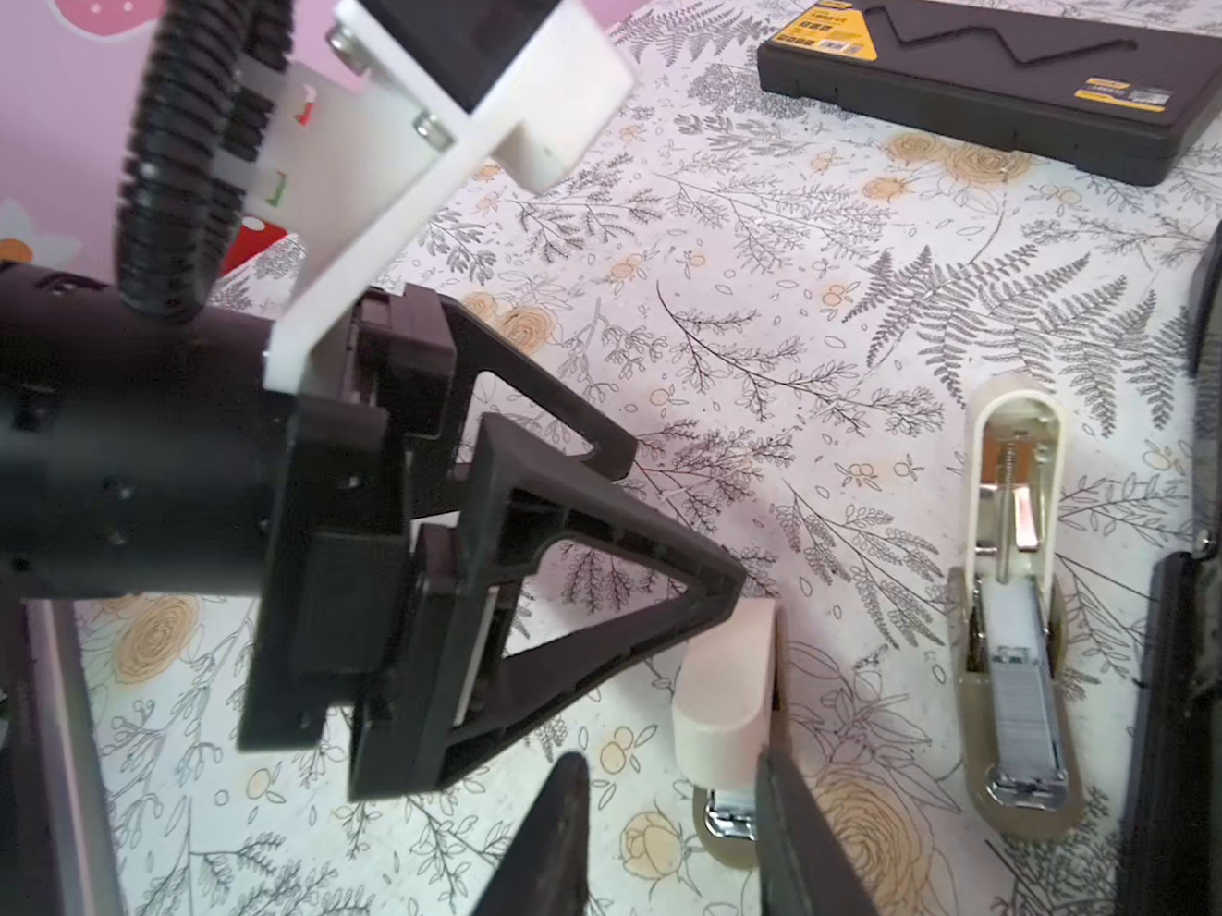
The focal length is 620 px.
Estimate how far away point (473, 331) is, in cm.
18.7
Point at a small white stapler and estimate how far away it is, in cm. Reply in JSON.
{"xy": [1024, 785], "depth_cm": 16.0}
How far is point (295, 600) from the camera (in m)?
0.10
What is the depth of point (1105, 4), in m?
0.40
